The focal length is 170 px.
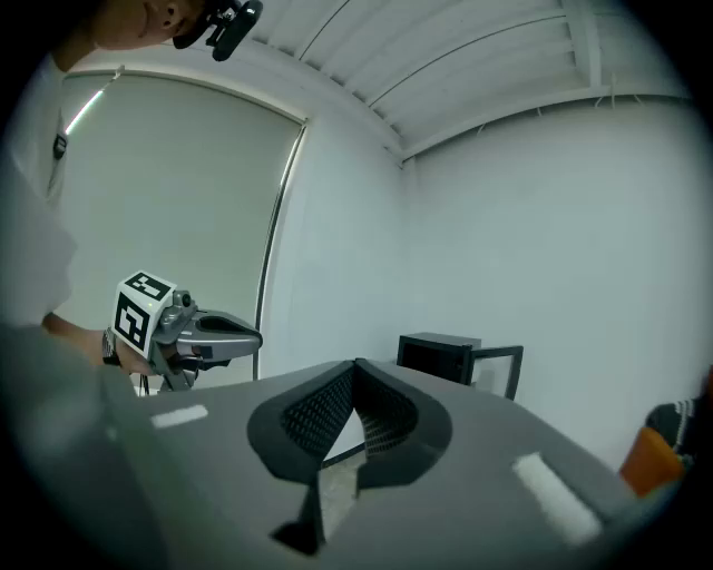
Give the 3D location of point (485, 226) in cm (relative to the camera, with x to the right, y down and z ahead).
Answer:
(86.3, -37.0, 94.6)

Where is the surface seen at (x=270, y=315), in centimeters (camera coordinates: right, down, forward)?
(-38.7, 15.3, 69.2)

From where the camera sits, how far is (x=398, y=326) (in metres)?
1.296

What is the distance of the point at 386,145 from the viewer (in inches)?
52.71

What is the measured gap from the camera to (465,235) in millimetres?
1049

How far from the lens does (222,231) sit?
70.6 centimetres

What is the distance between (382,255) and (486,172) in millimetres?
1042

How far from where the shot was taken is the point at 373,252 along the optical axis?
115.2 cm

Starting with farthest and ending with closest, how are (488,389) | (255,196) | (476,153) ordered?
(476,153) > (255,196) > (488,389)

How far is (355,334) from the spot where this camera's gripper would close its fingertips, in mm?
950

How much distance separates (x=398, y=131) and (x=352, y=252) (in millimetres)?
1449

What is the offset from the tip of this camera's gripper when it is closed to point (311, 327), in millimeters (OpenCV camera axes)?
(-228, 187, 723)

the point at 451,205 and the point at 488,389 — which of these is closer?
the point at 488,389

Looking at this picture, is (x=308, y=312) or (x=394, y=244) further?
(x=394, y=244)

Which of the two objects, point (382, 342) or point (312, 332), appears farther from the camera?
point (382, 342)

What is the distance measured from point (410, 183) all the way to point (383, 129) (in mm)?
569

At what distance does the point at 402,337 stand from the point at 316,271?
580 mm

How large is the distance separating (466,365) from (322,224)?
971 mm

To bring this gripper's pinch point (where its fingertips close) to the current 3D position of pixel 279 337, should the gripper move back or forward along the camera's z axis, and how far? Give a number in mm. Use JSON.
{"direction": "forward", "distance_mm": 602}

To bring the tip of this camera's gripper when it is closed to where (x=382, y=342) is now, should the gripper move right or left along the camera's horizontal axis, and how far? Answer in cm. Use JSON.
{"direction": "right", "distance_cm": 19.0}

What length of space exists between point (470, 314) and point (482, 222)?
2.078ft

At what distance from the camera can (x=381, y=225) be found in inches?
48.23

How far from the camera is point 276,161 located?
0.883 metres

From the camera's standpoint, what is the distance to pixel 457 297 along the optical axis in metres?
1.034

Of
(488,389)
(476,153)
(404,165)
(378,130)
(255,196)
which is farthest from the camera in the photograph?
(404,165)

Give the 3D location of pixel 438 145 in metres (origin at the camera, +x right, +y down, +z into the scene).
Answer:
(0.787, -1.322, 1.274)

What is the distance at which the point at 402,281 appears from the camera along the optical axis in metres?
1.356
